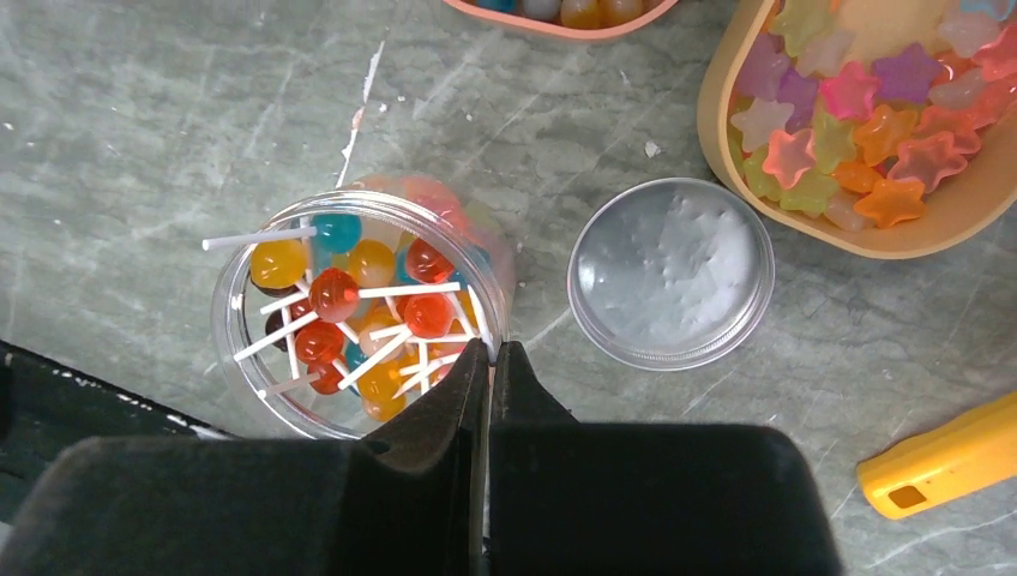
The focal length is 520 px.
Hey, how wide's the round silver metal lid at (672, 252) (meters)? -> ~0.088m.
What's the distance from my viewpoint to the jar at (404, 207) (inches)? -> ~5.5in.
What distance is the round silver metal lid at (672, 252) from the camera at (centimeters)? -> ~22.5cm.
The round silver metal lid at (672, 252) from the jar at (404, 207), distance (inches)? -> ~5.1in.
